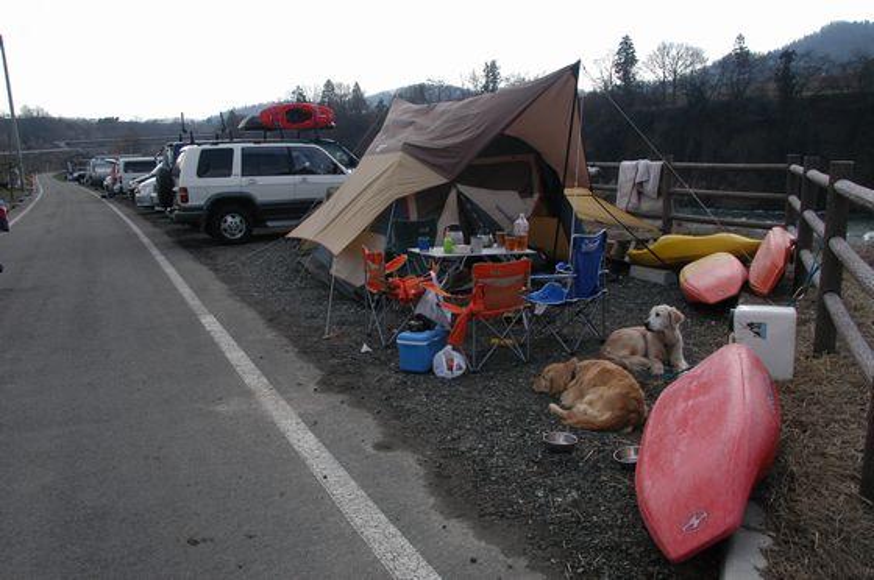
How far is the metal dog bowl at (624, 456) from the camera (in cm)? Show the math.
Opposite edges: (612, 456), (638, 456)
Actual size ≈ 13.8 cm
Size in the image = 638 - 612 = 26 px
Focal length ≈ 730 px
Depth = focal length * actual size / size in the image = 730 * 13.8 / 26 = 387.5 cm
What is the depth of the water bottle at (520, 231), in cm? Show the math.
Opposite edges: (521, 213), (521, 250)
Actual size ≈ 39.9 cm
Size in the image = 250 - 213 = 37 px
Depth = focal length * actual size / size in the image = 730 * 39.9 / 37 = 787.2 cm
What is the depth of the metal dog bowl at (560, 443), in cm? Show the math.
Opposite edges: (542, 440), (578, 442)
Actual size ≈ 20.1 cm
Size in the image = sqrt((578 - 542)^2 + (442 - 440)^2) = 36 px
Depth = focal length * actual size / size in the image = 730 * 20.1 / 36 = 407.6 cm
